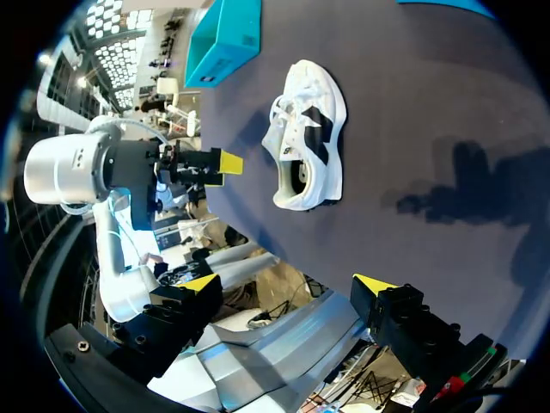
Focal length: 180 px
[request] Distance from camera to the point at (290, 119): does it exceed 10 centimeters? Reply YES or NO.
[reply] YES
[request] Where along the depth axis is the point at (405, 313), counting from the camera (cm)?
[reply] It's roughly 6 centimeters from the lens.
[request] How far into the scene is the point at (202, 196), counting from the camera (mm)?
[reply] About 3317 millimeters.
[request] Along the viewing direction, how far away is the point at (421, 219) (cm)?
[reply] It's about 23 centimeters away.
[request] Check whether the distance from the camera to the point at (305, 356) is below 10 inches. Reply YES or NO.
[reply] NO
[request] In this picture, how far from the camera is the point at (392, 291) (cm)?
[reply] Somewhere near 7 centimeters.
